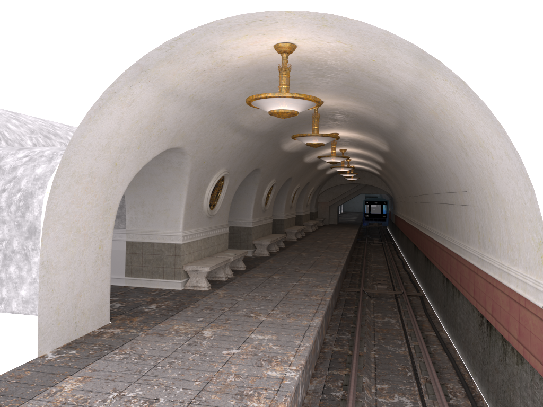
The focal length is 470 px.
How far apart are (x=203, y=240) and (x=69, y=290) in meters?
5.10

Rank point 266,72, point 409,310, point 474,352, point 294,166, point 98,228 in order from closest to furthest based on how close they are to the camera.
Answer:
1. point 98,228
2. point 266,72
3. point 474,352
4. point 409,310
5. point 294,166

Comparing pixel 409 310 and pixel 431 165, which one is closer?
pixel 431 165

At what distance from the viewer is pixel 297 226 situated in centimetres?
2411

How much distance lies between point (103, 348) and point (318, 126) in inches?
234

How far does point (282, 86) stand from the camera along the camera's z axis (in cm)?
616

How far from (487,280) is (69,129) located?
10768 millimetres

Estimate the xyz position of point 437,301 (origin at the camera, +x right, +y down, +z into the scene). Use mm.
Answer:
(4408, 2594, 12469)

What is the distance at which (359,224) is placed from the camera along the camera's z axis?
3670 cm

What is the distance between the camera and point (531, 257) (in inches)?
196

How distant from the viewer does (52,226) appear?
5819mm

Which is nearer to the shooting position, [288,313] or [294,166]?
[288,313]

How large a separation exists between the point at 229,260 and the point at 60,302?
5.44 m

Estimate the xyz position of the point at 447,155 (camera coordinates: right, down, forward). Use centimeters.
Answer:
(293, -80, 783)

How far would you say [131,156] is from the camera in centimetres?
706

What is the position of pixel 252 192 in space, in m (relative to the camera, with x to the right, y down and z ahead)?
(-0.63, -0.38, 15.62)

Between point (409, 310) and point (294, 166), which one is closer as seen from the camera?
point (409, 310)

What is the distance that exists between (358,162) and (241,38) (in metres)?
20.4

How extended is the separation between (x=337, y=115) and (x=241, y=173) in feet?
10.3

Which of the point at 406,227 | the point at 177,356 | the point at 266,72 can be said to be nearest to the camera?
the point at 177,356

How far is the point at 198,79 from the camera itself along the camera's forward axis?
6689mm

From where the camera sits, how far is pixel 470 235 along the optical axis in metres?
8.03

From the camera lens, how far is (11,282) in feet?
25.1
